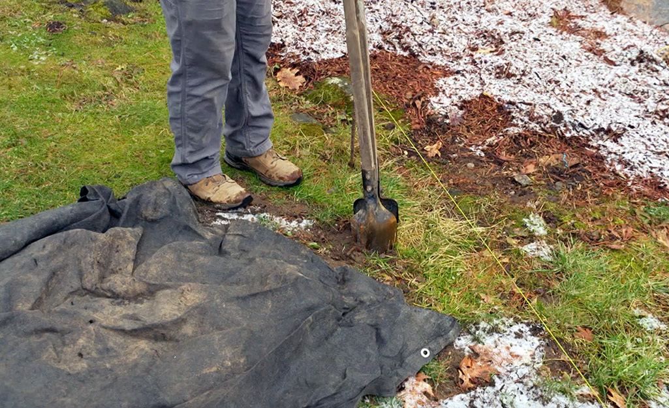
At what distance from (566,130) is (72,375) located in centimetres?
346

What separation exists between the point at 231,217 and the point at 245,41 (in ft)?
3.30

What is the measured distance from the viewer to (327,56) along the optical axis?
486 cm

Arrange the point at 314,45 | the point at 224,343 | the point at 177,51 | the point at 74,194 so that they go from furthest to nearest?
the point at 314,45 > the point at 74,194 > the point at 177,51 > the point at 224,343

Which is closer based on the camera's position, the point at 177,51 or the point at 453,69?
the point at 177,51

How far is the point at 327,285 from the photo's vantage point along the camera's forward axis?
2.48m

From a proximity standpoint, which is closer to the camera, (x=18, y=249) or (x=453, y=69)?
(x=18, y=249)

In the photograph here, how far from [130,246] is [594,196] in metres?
2.77

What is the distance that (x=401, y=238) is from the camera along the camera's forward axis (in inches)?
120

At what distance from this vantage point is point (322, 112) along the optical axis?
427 centimetres

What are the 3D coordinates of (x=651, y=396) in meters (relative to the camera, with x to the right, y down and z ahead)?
(1.34, 0.81, 2.31)

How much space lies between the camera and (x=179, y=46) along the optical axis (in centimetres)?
271

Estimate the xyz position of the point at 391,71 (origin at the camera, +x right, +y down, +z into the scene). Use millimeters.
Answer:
(488, -1126, 4652)

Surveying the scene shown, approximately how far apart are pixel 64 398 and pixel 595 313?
2325 mm

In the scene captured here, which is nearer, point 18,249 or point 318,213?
point 18,249

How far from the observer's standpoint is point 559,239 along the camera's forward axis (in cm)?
315

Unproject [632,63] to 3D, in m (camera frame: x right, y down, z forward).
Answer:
(2.41, -1.14, 4.44)

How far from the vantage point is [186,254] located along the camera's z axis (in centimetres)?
252

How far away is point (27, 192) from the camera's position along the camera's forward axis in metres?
3.23

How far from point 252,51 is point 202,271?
135 centimetres

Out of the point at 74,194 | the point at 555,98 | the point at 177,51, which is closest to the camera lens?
the point at 177,51

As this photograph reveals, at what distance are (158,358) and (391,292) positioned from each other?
111 cm

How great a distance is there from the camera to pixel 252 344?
6.89 ft
